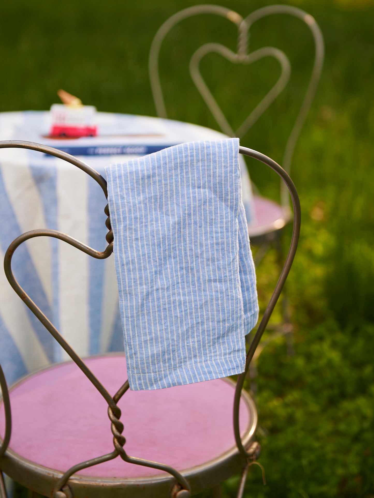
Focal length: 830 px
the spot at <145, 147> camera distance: 1.47 m.
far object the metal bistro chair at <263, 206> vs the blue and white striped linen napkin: The metal bistro chair.
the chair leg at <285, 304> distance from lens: 1.97 m.
